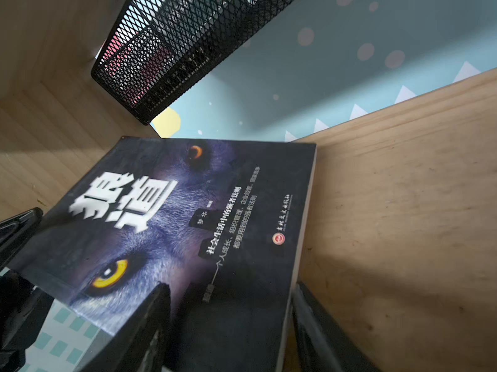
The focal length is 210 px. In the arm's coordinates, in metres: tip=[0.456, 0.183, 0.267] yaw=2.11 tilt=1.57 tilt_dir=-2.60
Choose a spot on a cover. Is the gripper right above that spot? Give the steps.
Cover: pixel (183, 213)
Where the gripper would land: (235, 305)
Gap right in the picture: about -0.024 m
Gap up in the picture: about 0.056 m
Picture right, in the arm's axes = (cos(yaw), sin(yaw)) = (cos(2.11), sin(2.11)) = (-0.513, 0.858)
Picture up, in the arm's axes = (-sin(yaw), cos(yaw)) = (-0.858, -0.513)
Move = gap right * picture right + gap up * picture up = -0.024 * (-0.513, 0.858) + 0.056 * (-0.858, -0.513) = (-0.036, -0.049) m
Target = tip + move = (0.456, 0.183) + (-0.036, -0.049) = (0.420, 0.134) m
Distance to move = sqrt((-0.036)^2 + (-0.049)^2) = 0.061 m
Lined up (within 0.02 m)? 0.061 >= 0.02, so no
